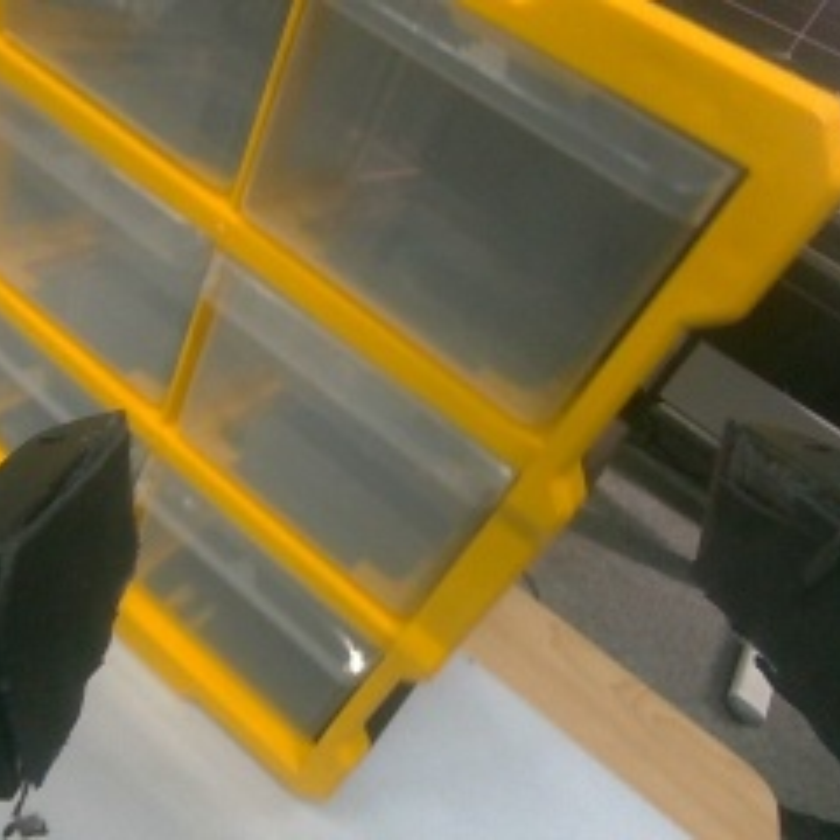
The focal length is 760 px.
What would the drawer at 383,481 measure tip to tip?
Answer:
4.4 inches
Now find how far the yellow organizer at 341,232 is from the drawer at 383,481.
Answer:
3.1 inches
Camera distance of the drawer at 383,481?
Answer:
9.7 inches
